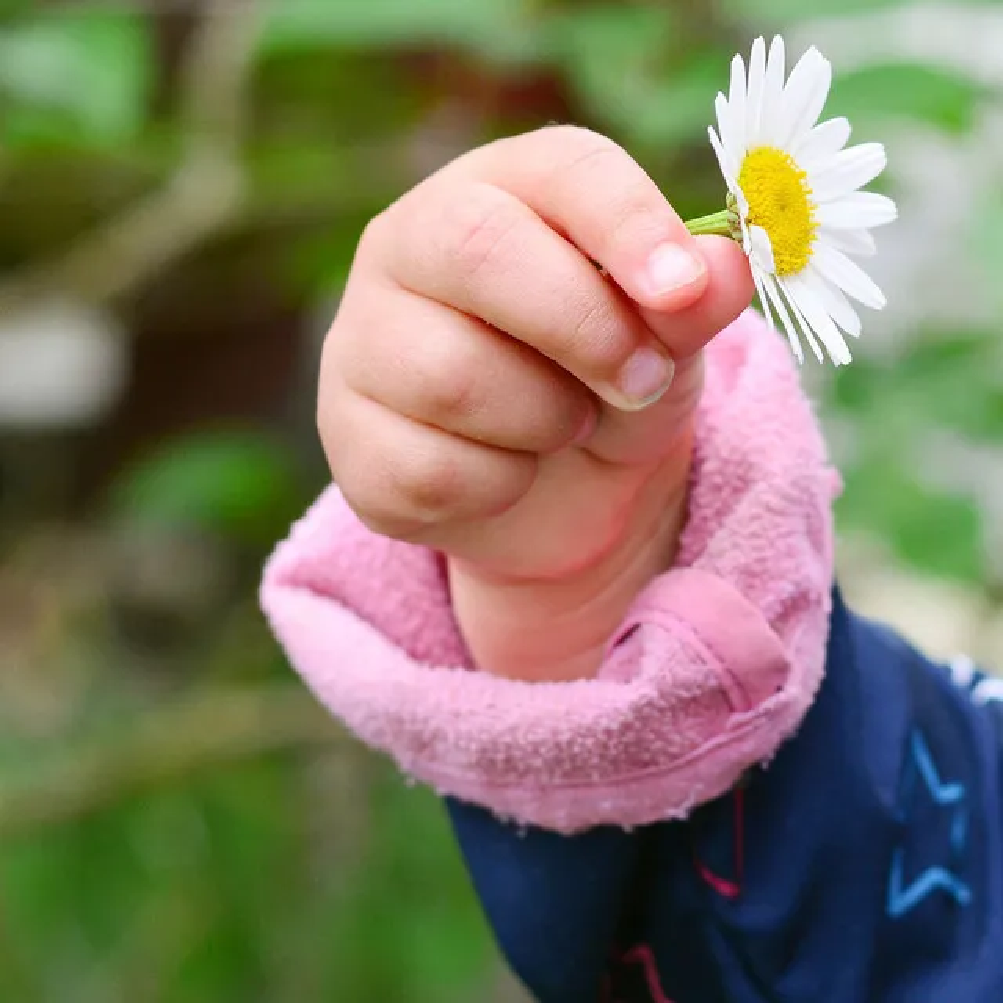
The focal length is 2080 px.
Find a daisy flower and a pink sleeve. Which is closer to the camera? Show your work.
Daisy flower: pixel (798, 198), depth: about 28.7 cm
Pink sleeve: pixel (657, 665), depth: about 36.4 cm
Depths: 28.7 < 36.4
Answer: daisy flower
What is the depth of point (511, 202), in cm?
31.9
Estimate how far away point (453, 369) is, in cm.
32.2
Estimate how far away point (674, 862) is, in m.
0.400
